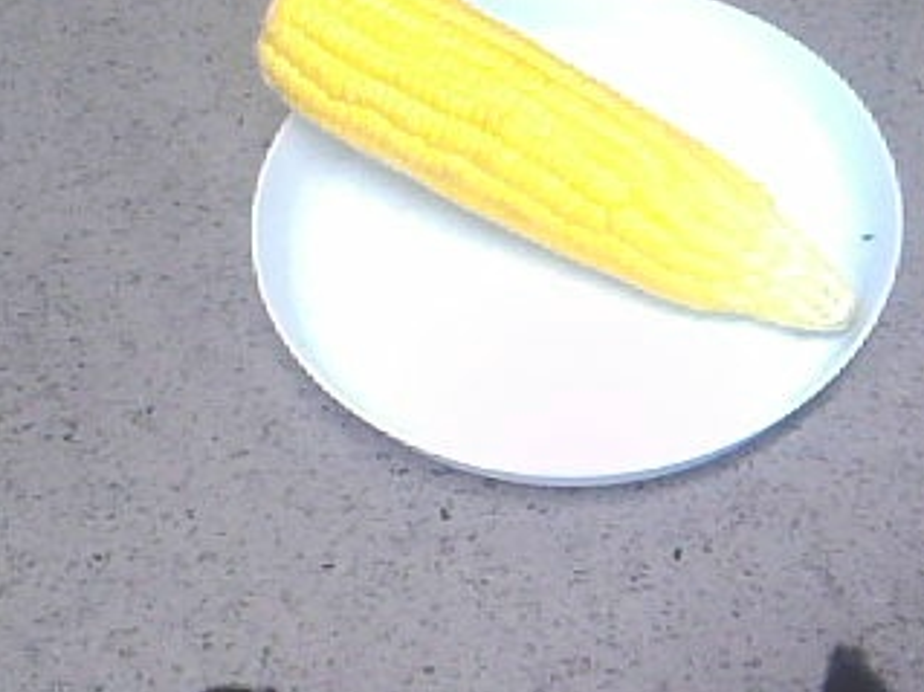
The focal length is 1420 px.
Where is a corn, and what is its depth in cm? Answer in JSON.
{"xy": [386, 59], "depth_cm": 38.4}
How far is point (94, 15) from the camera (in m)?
0.482
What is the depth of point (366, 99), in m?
0.388
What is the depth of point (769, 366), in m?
0.389
